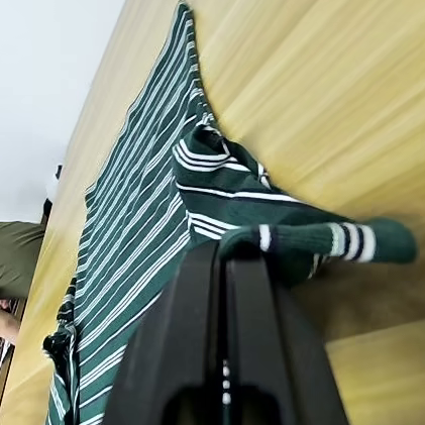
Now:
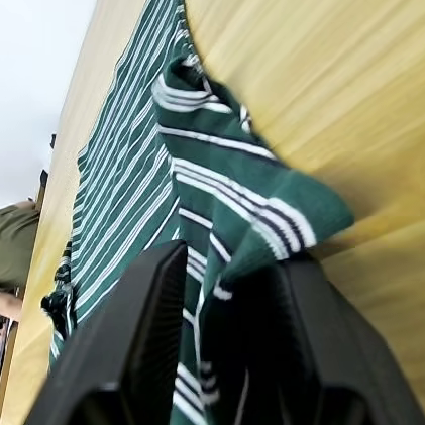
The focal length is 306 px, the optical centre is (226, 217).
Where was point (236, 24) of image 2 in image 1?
[251, 91]
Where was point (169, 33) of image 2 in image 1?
[183, 89]
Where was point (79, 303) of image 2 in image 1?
[82, 345]
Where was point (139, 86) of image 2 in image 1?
[152, 132]
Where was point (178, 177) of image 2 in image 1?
[196, 229]
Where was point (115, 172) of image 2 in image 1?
[125, 213]
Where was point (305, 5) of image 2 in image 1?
[318, 85]
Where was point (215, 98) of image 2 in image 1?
[234, 159]
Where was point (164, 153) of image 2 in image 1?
[178, 202]
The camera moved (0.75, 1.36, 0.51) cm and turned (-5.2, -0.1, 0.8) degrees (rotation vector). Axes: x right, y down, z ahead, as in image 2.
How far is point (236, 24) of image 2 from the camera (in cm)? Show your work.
Same point in image 1: (251, 91)
Lens distortion: small
Corrected for the turn = (251, 91) rotated by (5.2, 0.1, -0.8) degrees = (251, 57)
Shift in y = 57 − 24 = 33 px
Pixels from centre = 57 − 217 = -160 px
Depth = (focal length × move down − pixels from centre × move ahead) / shift = (306 × 1.36 − (-160) × 0.51) / 33 = (416.16 − (-81.6)) / 33 = 497.76 / 33 = 15.1 cm
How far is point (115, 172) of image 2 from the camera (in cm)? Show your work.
Same point in image 1: (125, 213)
Lens distortion: small
Corrected for the turn = (125, 213) rotated by (5.2, 0.1, -0.8) degrees = (125, 187)
Shift in y = 187 − 172 = 15 px
Pixels from centre = 187 − 217 = -30 px
Depth = (focal length × move down − pixels from centre × move ahead) / shift = (306 × 1.36 − (-30) × 0.51) / 15 = (416.16 − (-15.3)) / 15 = 431.46 / 15 = 28.8 cm
